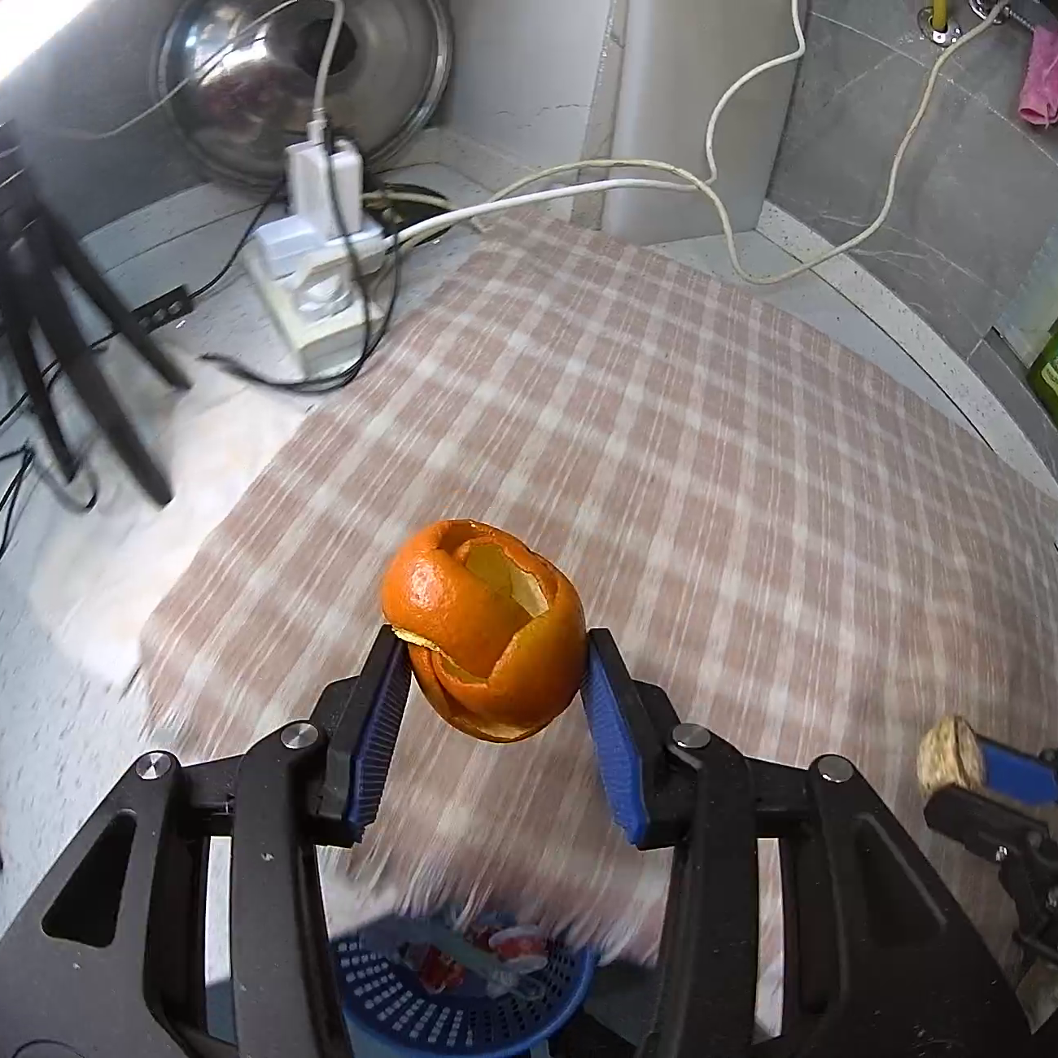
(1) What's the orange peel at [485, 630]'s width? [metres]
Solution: About 0.040 m, judging by the image.
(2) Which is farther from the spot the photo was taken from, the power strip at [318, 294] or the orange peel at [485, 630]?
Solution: The power strip, I'd say.
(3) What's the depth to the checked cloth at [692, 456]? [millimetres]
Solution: About 256 mm.
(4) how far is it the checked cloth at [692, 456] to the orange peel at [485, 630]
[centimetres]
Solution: ~20.0 cm
